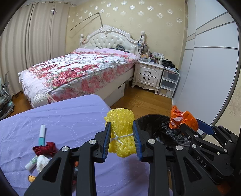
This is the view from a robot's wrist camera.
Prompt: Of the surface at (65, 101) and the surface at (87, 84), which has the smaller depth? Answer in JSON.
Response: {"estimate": "surface at (65, 101)"}

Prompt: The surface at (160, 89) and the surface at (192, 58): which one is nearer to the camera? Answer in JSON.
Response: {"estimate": "surface at (192, 58)"}

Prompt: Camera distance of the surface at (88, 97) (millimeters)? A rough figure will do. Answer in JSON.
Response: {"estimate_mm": 363}

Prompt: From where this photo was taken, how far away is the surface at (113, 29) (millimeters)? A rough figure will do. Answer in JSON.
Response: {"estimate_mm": 1679}

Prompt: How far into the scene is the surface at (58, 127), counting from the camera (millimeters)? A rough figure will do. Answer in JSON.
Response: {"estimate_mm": 223}

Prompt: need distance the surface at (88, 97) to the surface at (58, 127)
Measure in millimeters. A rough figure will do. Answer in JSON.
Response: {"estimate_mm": 176}

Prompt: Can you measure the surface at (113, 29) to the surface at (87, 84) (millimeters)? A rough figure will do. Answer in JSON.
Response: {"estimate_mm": 1855}

